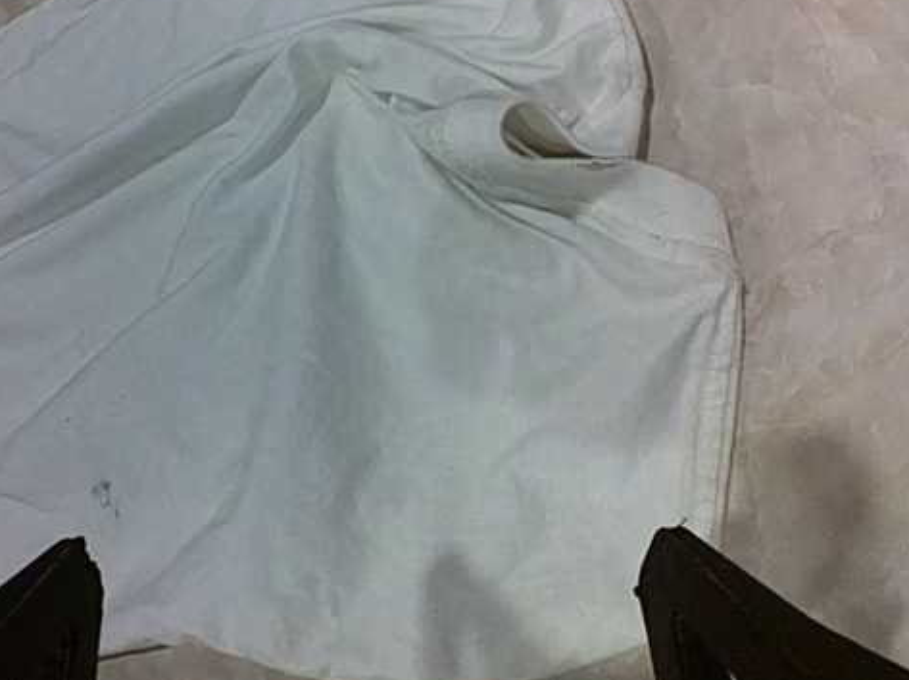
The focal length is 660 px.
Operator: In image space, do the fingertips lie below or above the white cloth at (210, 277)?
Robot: below
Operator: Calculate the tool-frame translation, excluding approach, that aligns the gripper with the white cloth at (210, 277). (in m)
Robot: left by 0.062 meters, then down by 0.032 meters
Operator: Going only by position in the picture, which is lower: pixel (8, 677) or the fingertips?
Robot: pixel (8, 677)
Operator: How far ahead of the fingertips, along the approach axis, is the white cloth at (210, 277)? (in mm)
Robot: about 166 millimeters
